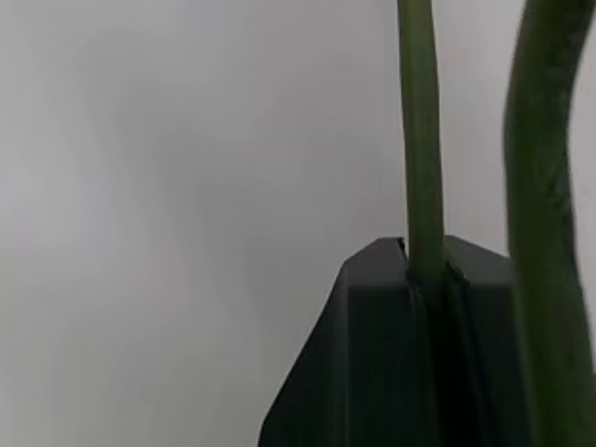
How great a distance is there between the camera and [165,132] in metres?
0.135

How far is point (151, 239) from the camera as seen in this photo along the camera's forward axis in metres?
0.139

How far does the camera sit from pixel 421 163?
8.7 centimetres

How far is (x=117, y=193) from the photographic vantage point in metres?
0.137

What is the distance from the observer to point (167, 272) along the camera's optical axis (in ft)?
0.461

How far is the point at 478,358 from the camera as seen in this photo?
0.218 feet

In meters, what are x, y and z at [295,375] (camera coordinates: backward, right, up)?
(-0.070, 0.000, -0.014)

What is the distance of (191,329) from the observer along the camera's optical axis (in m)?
0.143

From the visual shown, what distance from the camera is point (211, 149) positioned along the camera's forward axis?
136 millimetres

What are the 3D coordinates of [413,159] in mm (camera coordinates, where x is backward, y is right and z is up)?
(-88, 14, 8)

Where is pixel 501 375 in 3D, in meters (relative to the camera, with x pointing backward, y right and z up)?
(-0.065, 0.018, -0.013)

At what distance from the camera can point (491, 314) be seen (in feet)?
0.226
